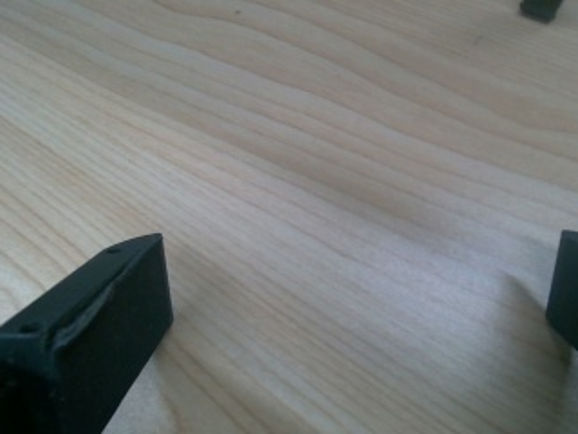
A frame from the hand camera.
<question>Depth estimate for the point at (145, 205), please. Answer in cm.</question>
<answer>Approximately 10.1 cm.</answer>
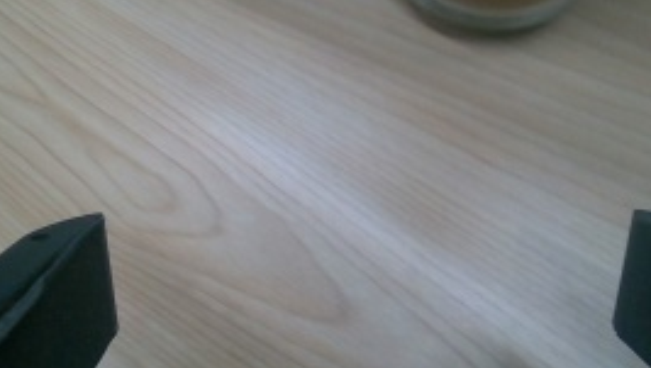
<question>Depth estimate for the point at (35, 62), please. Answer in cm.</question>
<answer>Approximately 16.9 cm.</answer>
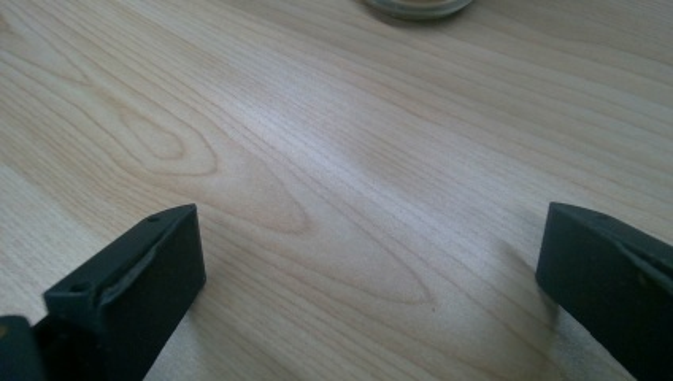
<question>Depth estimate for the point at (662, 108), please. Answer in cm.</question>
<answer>Approximately 10.8 cm.</answer>
